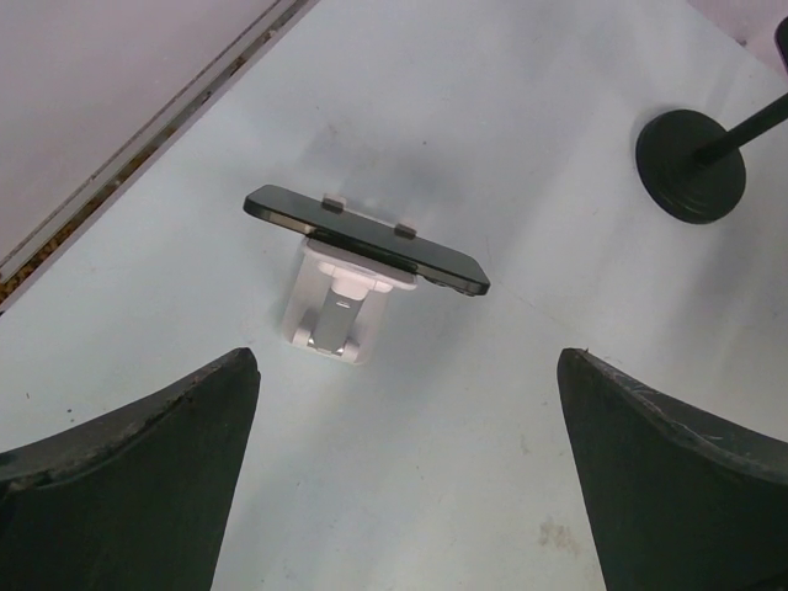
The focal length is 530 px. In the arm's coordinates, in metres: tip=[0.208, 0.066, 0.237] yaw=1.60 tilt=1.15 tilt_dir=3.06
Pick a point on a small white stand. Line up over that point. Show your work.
Small white stand: at (344, 283)
Where the gripper would land: (327, 405)
Offset right in the picture ~ -0.001 m
Offset up in the picture ~ 0.063 m
Picture right, in the arm's axes = (cos(yaw), sin(yaw)) = (cos(1.60), sin(1.60)) = (-0.029, 1.000)
Picture up, in the arm's axes = (-sin(yaw), cos(yaw)) = (-1.000, -0.029)
Move = offset right * picture right + offset up * picture up = -0.001 * (-0.029, 1.000) + 0.063 * (-1.000, -0.029) = (-0.063, -0.003) m
Target = tip + move = (0.208, 0.066) + (-0.063, -0.003) = (0.145, 0.063) m
Distance to move = sqrt((-0.063)**2 + (-0.003)**2) = 0.063 m
Lined up before the move (within 0.02 m)? 0.063 >= 0.02, so no
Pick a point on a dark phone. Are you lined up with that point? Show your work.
Dark phone: at (275, 203)
Where the gripper would land: (327, 405)
Offset right in the picture ~ -0.042 m
Offset up in the picture ~ 0.105 m
Picture right, in the arm's axes = (cos(yaw), sin(yaw)) = (cos(1.60), sin(1.60)) = (-0.029, 1.000)
Picture up, in the arm's axes = (-sin(yaw), cos(yaw)) = (-1.000, -0.029)
Move = offset right * picture right + offset up * picture up = -0.042 * (-0.029, 1.000) + 0.105 * (-1.000, -0.029) = (-0.104, -0.045) m
Target = tip + move = (0.208, 0.066) + (-0.104, -0.045) = (0.104, 0.021) m
Distance to move = sqrt((-0.104)**2 + (-0.045)**2) = 0.113 m
Lined up (within 0.02 m)? 0.113 >= 0.02, so no
